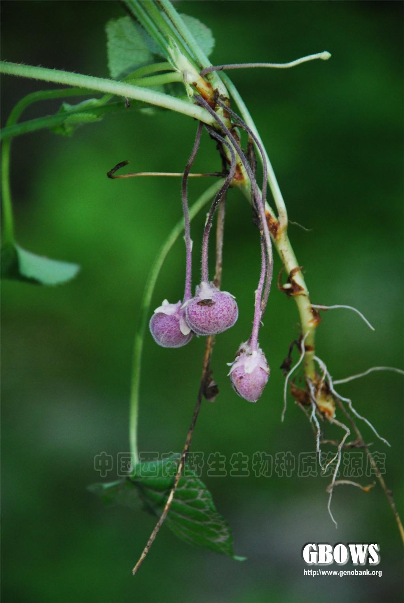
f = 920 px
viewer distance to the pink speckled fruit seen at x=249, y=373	12.6cm
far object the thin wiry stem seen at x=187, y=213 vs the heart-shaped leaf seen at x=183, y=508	The heart-shaped leaf
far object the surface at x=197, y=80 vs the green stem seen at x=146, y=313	The green stem seen at x=146, y=313
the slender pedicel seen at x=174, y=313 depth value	13.3cm
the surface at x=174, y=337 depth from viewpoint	13.3cm
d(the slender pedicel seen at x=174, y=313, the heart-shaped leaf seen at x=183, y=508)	3.8cm
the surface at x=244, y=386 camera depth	12.7cm
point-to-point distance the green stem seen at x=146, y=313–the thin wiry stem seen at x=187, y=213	2.8cm
